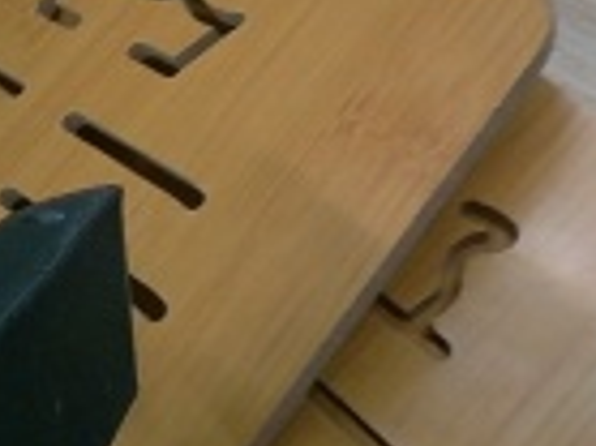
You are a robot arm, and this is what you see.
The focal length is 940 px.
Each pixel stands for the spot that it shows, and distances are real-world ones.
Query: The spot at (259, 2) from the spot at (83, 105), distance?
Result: ~3.3 centimetres
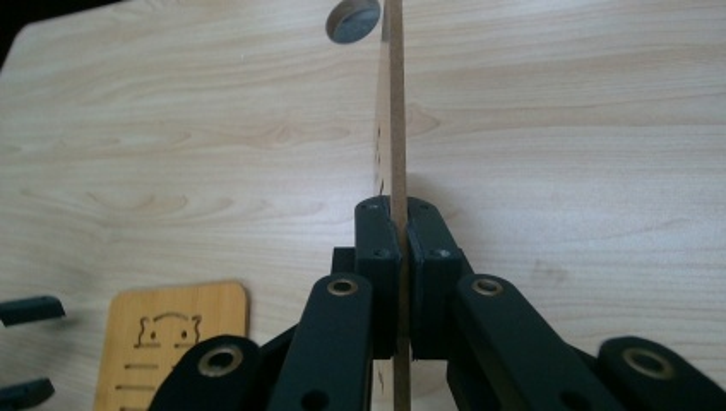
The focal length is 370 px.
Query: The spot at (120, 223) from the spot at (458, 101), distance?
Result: ~31.8 centimetres
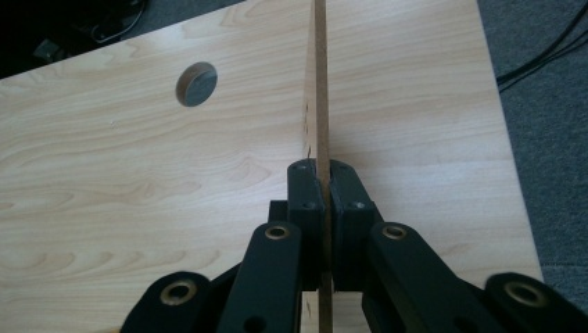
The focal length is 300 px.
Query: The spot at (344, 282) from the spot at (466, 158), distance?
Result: ~16.0 centimetres
